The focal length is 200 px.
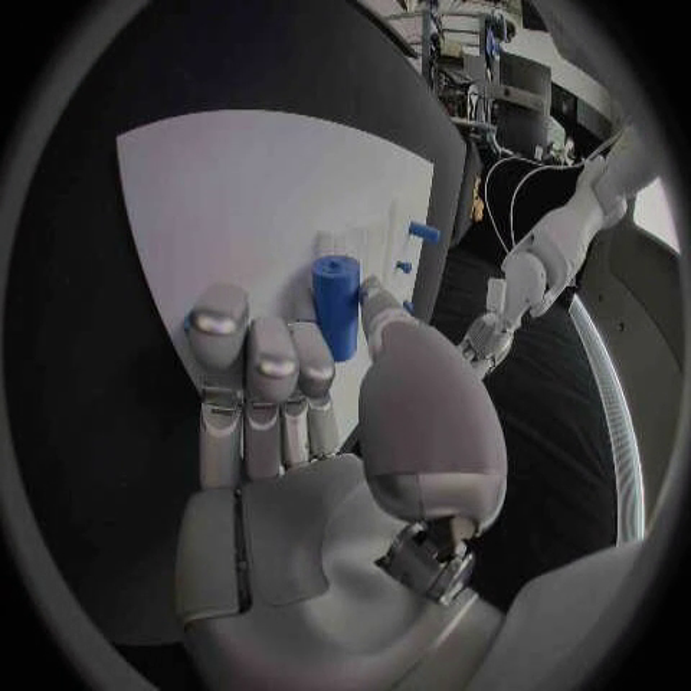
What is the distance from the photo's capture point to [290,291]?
13.5cm

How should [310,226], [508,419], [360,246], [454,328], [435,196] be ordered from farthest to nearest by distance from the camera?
[454,328]
[508,419]
[435,196]
[360,246]
[310,226]

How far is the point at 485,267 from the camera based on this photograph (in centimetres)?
200.5

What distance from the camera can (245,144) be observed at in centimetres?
7.2

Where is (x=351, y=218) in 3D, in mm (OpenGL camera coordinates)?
(8, 89, -157)

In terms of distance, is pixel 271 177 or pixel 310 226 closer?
pixel 271 177

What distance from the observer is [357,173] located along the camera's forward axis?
141 mm

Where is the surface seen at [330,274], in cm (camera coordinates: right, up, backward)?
(-0.8, 3.7, -12.6)

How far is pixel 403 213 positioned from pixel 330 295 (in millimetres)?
172

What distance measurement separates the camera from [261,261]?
0.355ft

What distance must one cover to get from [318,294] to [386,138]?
15.3cm

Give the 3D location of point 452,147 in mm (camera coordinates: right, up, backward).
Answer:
(259, 371, -322)

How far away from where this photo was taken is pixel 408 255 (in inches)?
11.28

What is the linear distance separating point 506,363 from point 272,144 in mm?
1456

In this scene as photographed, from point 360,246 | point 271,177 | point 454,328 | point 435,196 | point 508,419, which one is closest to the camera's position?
point 271,177

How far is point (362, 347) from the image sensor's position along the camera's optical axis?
0.259 metres

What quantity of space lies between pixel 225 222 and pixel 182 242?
0.024m

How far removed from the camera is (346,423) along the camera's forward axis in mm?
327

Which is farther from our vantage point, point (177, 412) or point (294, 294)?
point (294, 294)

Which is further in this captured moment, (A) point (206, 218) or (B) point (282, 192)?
(B) point (282, 192)

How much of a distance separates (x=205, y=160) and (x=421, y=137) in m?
0.283

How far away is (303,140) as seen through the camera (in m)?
0.094

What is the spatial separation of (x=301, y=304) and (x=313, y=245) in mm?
38
